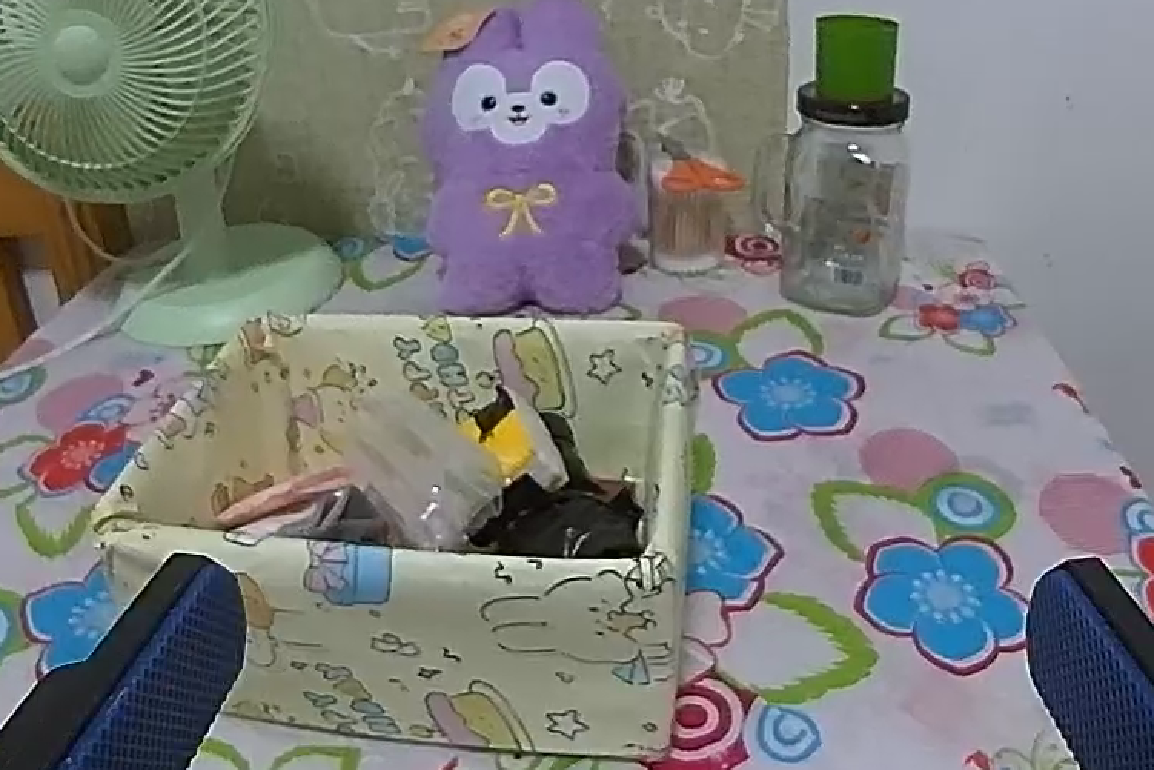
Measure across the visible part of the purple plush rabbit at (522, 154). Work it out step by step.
True size ≈ 12.6 cm
Opposite edges: (428, 159), (616, 150)
Size in the image = √((616 - 428)² + (159 - 150)²) = 188 px
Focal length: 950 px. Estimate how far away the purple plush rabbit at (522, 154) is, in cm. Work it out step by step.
Distance from the camera = focal length × true size / size in the image = 950 × 12.6 / 188 = 63.7 cm
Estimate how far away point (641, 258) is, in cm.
68.8
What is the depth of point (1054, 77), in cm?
67.7
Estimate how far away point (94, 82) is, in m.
0.46
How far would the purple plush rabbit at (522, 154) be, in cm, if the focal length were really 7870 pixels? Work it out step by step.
Distance from the camera = focal length × true size / size in the image = 7870 × 12.6 / 188 = 527.5 cm
